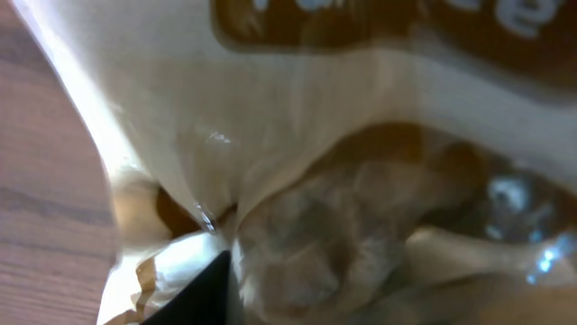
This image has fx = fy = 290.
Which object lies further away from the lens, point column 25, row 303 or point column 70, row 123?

Between point column 25, row 303 and point column 70, row 123, the object deeper in the scene is point column 25, row 303.

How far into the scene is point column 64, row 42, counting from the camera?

The range from the camera to point column 64, row 42 is 7.1cm.

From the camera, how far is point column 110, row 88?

The estimated depth of point column 110, row 88 from the camera is 7.7cm.

